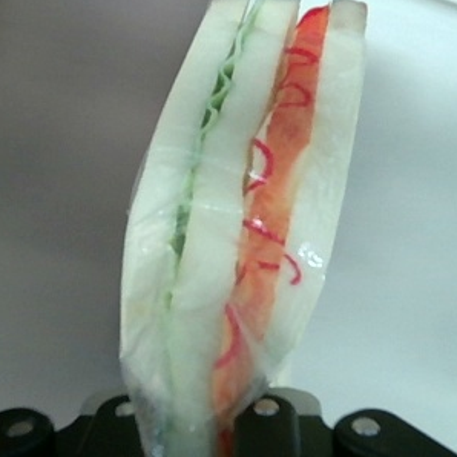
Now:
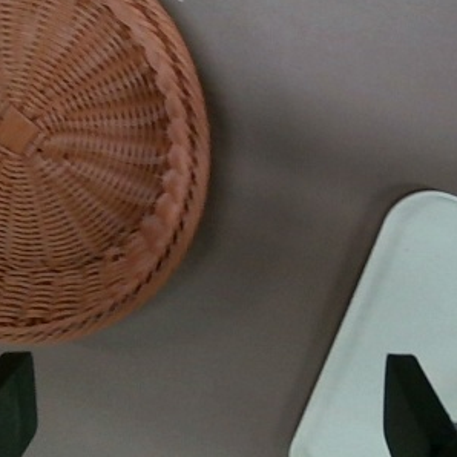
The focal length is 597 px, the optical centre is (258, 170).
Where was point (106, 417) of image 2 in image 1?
out of view
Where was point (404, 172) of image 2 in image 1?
out of view
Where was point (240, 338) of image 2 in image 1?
[44, 207]
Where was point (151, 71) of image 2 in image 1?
out of view
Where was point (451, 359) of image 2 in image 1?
[347, 225]
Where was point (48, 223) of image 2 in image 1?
out of view
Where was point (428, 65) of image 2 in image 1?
out of view
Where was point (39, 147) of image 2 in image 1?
out of view
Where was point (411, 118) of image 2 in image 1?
out of view
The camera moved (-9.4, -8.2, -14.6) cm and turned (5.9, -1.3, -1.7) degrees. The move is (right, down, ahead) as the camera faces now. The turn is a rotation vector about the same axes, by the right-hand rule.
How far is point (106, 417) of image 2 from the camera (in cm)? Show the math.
Match in image 1: out of view, so can't triangulate
Estimated depth ~ 49.6 cm
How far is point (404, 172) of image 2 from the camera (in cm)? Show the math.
Match in image 1: out of view, so can't triangulate
Estimated depth ~ 42.3 cm
